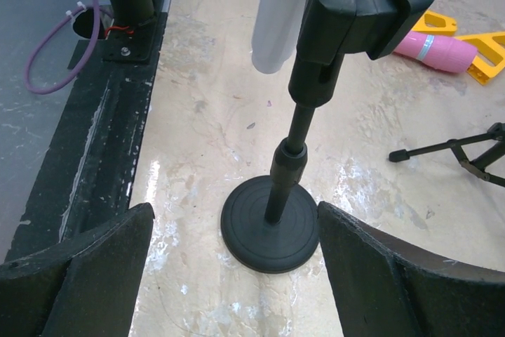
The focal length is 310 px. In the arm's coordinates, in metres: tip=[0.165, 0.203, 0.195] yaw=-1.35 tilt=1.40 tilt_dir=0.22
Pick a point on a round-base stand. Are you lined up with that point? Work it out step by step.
Round-base stand: at (271, 247)
Where the gripper would land if lowered vertically: (230, 301)
Error right in the picture ≈ 0.042 m
Error up in the picture ≈ 0.049 m
Picture right, in the arm's axes = (cos(yaw), sin(yaw)) = (cos(-1.35), sin(-1.35)) = (0.219, -0.976)
Picture up, in the arm's axes = (-sin(yaw), cos(yaw)) = (0.976, 0.219)
Move = error right × picture right + error up × picture up = 0.042 × (0.219, -0.976) + 0.049 × (0.976, 0.219) = (0.057, -0.030) m
Target = tip + move = (0.165, 0.203) + (0.057, -0.030) = (0.222, 0.173) m
Length of the move = √(0.057² + (-0.030)²) = 0.064 m
Lined up (within 0.02 m)? 0.064 ≥ 0.02, so no
